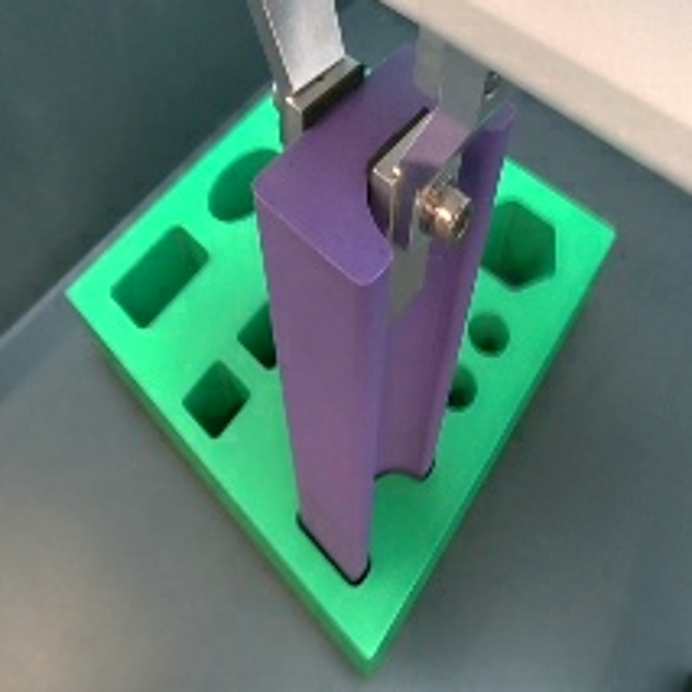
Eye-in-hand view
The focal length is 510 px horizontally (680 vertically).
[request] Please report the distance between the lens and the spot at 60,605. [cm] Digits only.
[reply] 26.2
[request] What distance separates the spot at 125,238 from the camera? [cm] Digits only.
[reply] 30.6
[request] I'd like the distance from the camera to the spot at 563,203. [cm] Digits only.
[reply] 30.7
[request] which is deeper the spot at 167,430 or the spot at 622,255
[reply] spot at 622,255
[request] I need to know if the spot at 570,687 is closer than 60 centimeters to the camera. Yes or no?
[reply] Yes.
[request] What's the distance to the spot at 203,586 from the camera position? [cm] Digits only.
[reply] 26.6
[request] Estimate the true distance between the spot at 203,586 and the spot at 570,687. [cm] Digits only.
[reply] 18.8
